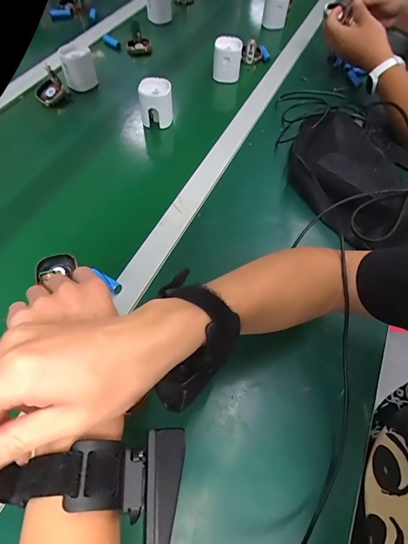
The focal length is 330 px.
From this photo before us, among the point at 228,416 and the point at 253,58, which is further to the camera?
the point at 253,58

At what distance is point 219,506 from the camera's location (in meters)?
0.316

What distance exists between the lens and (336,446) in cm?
34.3

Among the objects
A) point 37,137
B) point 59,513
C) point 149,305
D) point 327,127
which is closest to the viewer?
point 59,513

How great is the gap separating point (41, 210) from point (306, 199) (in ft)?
2.100

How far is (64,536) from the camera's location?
0.549 feet

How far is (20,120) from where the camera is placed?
2.328 ft

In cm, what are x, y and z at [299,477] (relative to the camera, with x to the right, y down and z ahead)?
(9.3, 20.2, 32.8)

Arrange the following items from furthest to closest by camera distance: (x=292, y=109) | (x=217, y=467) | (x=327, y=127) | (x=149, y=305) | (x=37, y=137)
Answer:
(x=37, y=137)
(x=292, y=109)
(x=327, y=127)
(x=217, y=467)
(x=149, y=305)

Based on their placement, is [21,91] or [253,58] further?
[253,58]

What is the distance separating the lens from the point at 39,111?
2.306 feet

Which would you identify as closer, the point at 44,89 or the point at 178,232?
the point at 178,232

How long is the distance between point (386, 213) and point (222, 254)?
23.2 centimetres

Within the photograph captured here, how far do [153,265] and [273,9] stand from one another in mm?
861

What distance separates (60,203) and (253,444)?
72.5 centimetres

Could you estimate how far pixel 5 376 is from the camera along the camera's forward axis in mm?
155

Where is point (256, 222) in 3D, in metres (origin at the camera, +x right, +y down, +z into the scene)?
(0.082, -0.076, 0.516)

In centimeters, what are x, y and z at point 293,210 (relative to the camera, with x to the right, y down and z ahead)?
(14.2, -9.7, 52.9)

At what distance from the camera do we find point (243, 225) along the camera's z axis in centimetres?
51.2

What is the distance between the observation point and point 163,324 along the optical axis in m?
0.219

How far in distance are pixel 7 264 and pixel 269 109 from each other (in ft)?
2.358

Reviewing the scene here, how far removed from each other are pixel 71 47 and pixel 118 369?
0.722m

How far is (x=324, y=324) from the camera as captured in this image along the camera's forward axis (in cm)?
41.1
